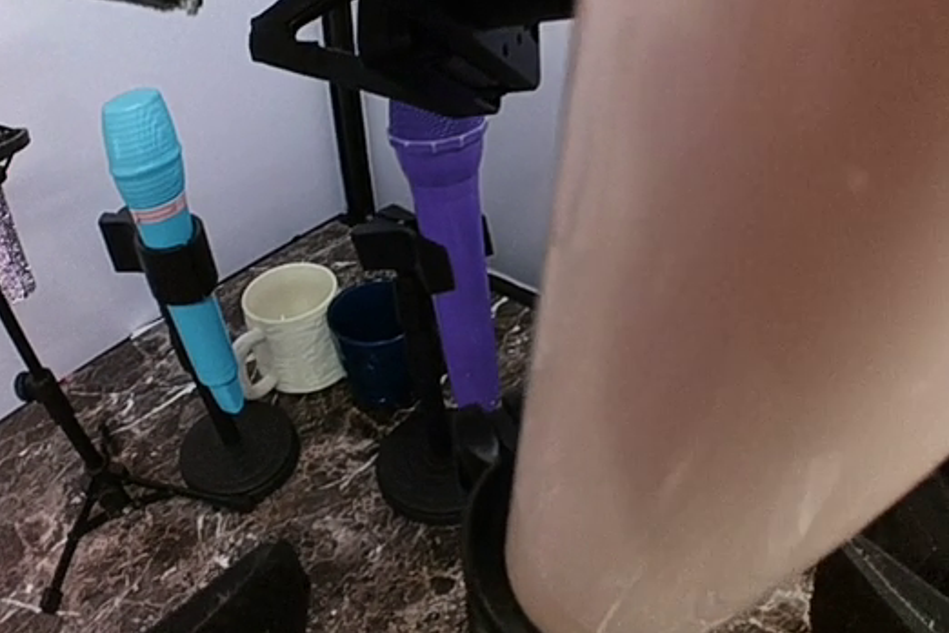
1. If one sentence says the microphone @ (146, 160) is not left of centre and another says the microphone is not right of centre, which sentence is correct, the second or the first? Format: JSON
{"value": "the second"}
2. Swinging the camera to the right, is the microphone lost from view later or earlier than the middle of the current shot? Format: JSON
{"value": "earlier"}
